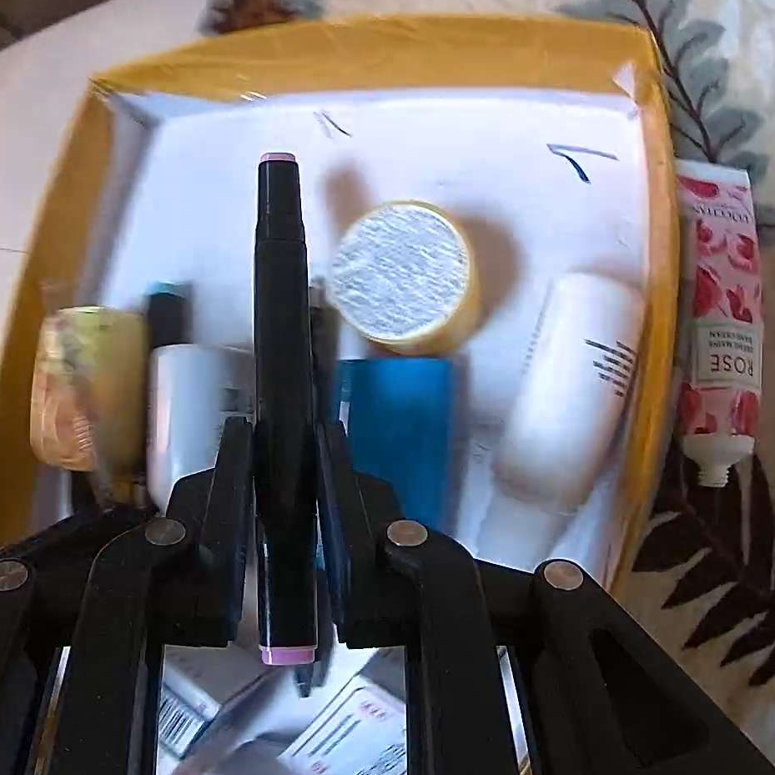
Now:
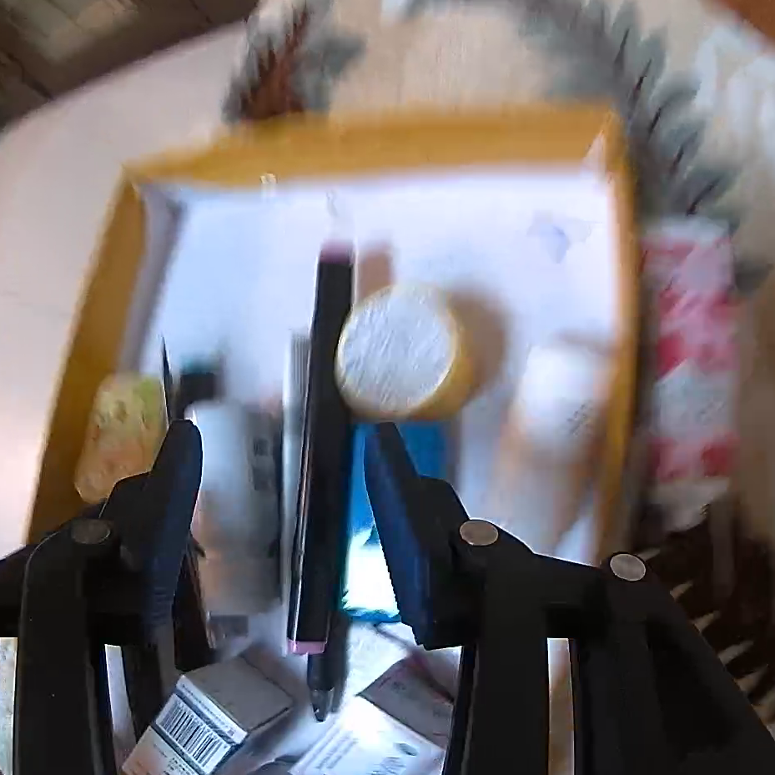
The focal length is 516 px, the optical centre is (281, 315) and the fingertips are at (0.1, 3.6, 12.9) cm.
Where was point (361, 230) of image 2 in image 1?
[357, 145]
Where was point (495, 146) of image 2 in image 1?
[517, 58]
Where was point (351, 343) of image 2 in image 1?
[347, 264]
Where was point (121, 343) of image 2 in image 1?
[79, 273]
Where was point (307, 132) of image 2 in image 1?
[300, 32]
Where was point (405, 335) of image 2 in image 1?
[411, 257]
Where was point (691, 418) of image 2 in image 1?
[723, 367]
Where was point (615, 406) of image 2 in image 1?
[648, 344]
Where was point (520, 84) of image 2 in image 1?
[537, 4]
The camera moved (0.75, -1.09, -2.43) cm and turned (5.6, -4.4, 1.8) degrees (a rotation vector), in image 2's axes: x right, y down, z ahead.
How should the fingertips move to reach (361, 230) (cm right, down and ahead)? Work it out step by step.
Same point in image 1: (357, 145)
Lens distortion: too large to triangulate
Estimated depth ≈ 20.8 cm
Right of the camera = (x - centre x) * depth / focal length = (361 - 281) * 20.8 / 516 = 3.2 cm
Down from the camera = (y - centre y) * depth / focal length = (230 - 315) * 20.8 / 516 = -3.4 cm
From the fingertips = (right, down, depth) - fingertips = (3.2, -3.4, 20.8) - (0.1, 3.6, 12.9) = (3.1, -7.0, 7.9) cm
Between the fingers? no
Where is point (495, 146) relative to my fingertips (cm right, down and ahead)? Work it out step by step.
Same point in image 1: (517, 58)
Lens distortion: too large to triangulate
Estimated depth ≈ 16.3 cm
Right of the camera ≈ 7.5 cm
Down from the camera ≈ -5.9 cm
From the fingertips = (right, down, depth) - fingertips = (7.5, -5.9, 16.3) - (0.1, 3.6, 12.9) = (7.4, -9.5, 3.4) cm
Between the fingers? no
